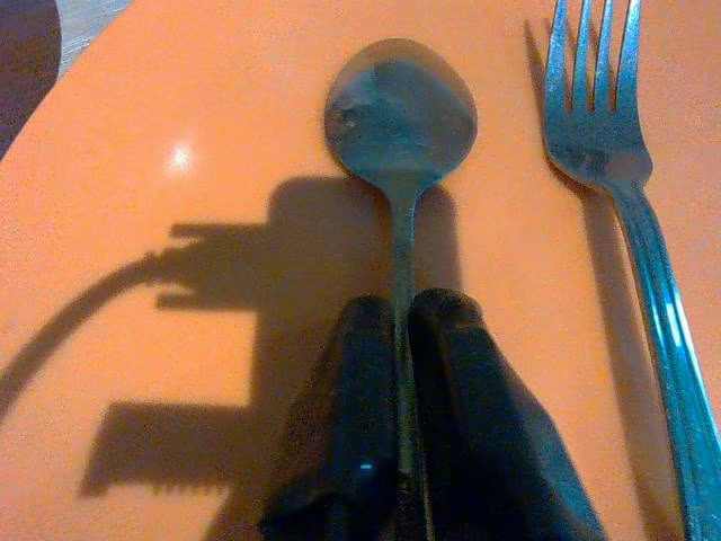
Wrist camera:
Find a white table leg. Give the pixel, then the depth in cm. Not in frame
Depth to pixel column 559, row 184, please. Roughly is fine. 12 cm
